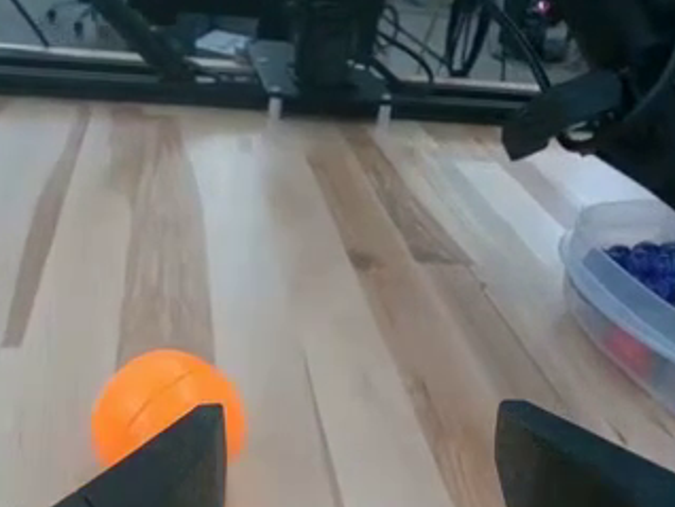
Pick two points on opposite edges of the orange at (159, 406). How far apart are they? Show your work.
True size ~ 5.0 cm
Opposite edges: (93, 409), (241, 404)
Size in pixels = sqrt((241 - 93)**2 + (409 - 404)**2) = 148 px
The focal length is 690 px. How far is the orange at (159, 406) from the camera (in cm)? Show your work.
Distance = focal length * true size / size in pixels = 690 * 5.0 / 148 = 23.3 cm
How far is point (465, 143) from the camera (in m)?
0.63
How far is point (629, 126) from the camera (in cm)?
32.3
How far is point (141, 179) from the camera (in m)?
0.48
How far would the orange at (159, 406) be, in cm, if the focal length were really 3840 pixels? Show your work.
Distance = focal length * true size / size in pixels = 3840 * 5.0 / 148 = 129.7 cm
